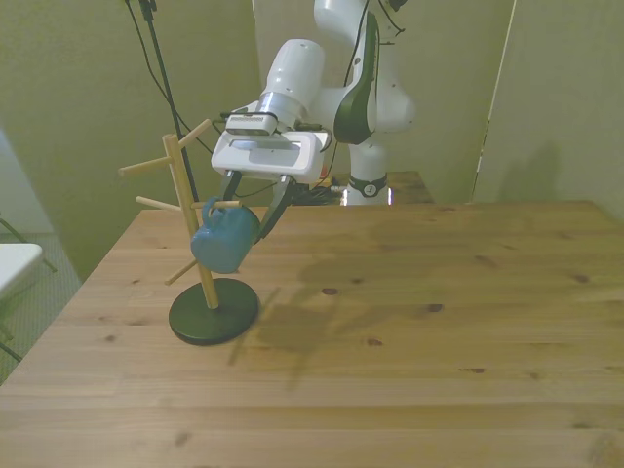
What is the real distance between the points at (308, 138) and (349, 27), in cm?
28.0
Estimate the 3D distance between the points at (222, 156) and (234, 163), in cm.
3.1
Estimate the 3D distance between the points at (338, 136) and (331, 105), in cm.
5.5
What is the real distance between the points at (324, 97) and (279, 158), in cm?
17.3
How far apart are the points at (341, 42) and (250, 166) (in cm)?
34.4
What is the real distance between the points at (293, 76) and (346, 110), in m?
0.108
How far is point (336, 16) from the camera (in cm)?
71.2
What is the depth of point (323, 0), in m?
0.719
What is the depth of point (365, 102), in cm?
66.9
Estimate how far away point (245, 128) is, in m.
0.626
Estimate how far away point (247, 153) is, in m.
0.619
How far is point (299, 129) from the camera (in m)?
0.609
